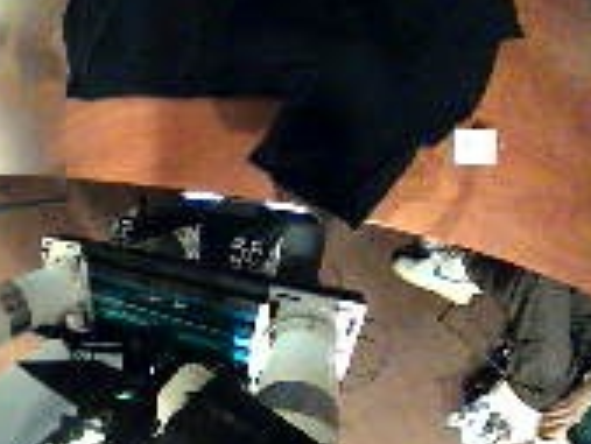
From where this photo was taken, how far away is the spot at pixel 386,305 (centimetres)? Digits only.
108.0
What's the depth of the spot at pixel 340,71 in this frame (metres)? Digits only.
0.257
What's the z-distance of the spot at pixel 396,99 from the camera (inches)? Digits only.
10.1
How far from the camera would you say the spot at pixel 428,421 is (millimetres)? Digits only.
1110
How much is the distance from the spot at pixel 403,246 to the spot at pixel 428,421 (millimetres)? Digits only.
960
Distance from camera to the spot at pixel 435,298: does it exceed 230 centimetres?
no
